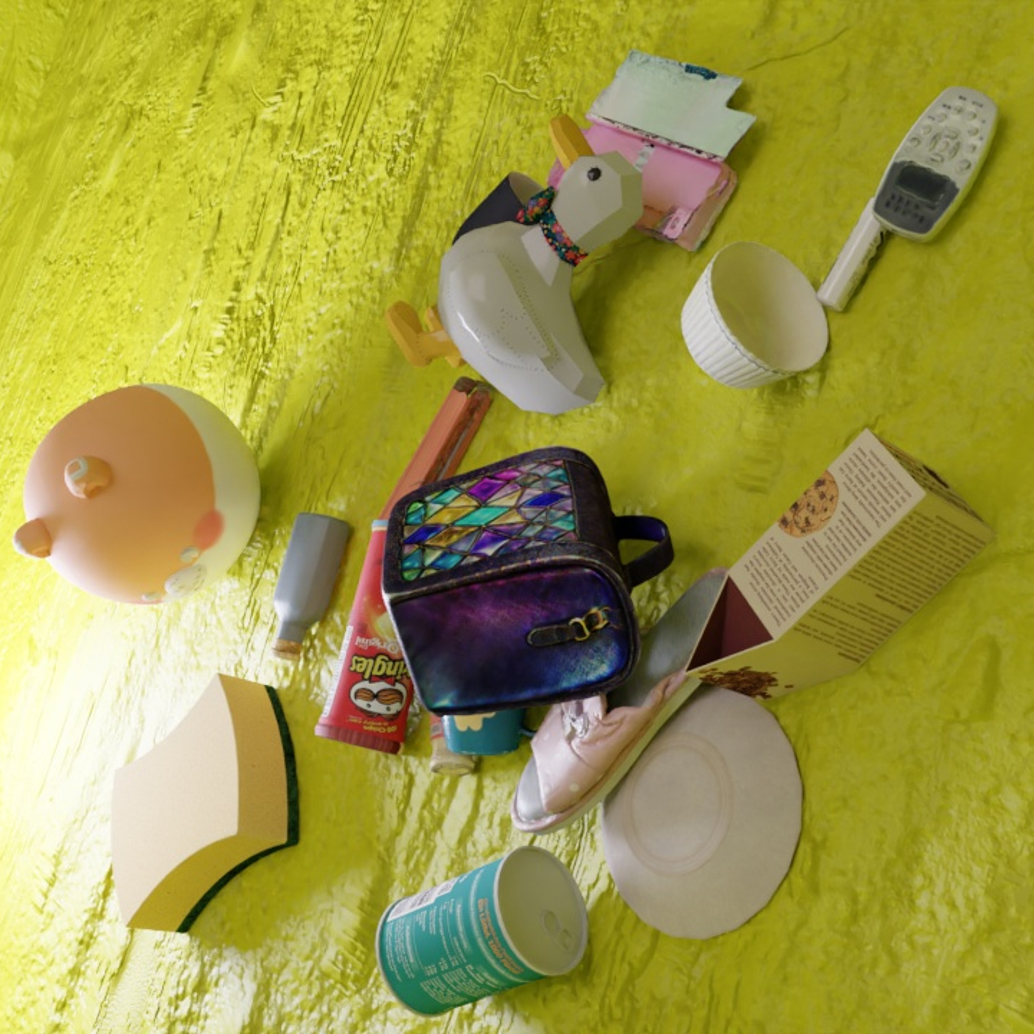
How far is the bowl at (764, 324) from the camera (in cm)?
103.6
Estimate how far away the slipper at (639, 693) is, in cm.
103.5
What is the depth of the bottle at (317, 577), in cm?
144.0
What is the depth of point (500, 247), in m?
1.145
